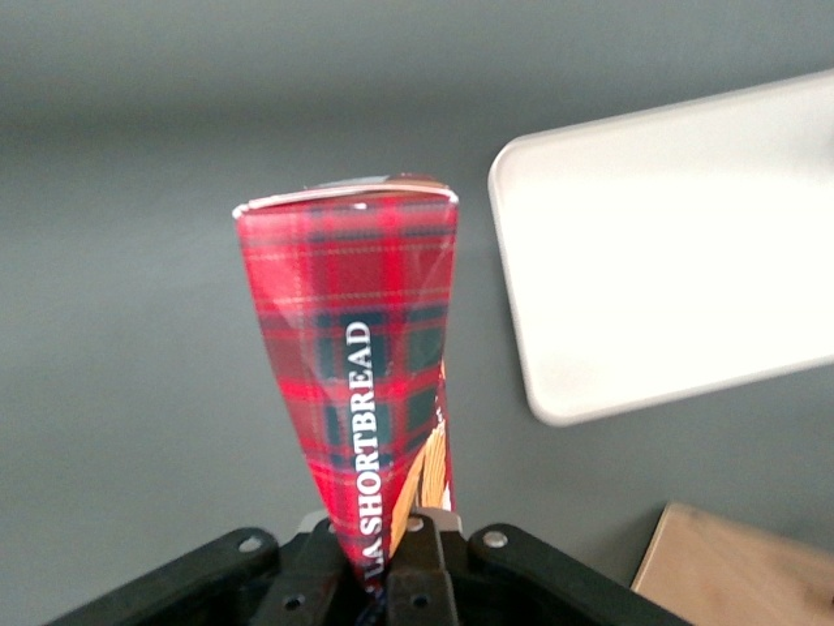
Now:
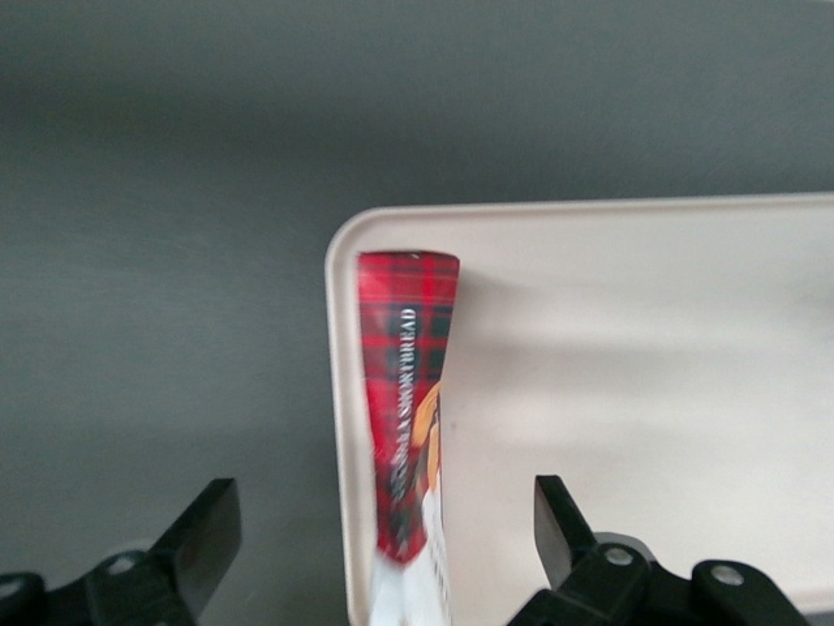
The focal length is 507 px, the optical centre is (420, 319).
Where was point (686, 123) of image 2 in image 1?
[709, 44]
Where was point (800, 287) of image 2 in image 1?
[799, 143]
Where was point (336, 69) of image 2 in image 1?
[478, 51]
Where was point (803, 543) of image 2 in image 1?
[814, 314]
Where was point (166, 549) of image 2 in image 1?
on the gripper
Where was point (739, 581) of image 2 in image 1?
on the gripper
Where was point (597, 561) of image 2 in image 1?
on the gripper
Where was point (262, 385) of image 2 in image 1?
[460, 261]
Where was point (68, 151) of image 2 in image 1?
[324, 134]
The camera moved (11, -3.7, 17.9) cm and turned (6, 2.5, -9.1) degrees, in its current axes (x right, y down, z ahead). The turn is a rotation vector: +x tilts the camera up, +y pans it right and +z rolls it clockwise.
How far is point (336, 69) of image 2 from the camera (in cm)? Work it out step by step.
In image 1: (478, 51)
Lens distortion: small
Corrected for the turn = (478, 51) rotated by (-6, -2.5, 9.1) degrees = (489, 127)
Parallax in x = 489 - 336 = 153 px
Pixels from centre = 489 - 420 = 69 px
Depth = (focal length × move right - pixels from centre × move ahead) / parallax = (507 × 11 - 69 × 17.9) / 153 = (5577 - 1235.1) / 153 = 4341.9 / 153 = 28.4 cm
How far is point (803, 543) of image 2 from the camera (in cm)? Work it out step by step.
In image 1: (814, 314)
Lens distortion: small
Corrected for the turn = (814, 314) rotated by (-6, -2.5, 9.1) degrees = (775, 426)
Parallax in y = 426 - 543 = -117 px
Pixels from centre = 426 - 319 = 107 px
Depth = (focal length × move down - pixels from centre × move ahead) / parallax = (507 × (-3.7) - 107 × 17.9) / (-117) = (-1875.9 - 1915.3) / (-117) = -3791.2 / (-117) = 32.4 cm
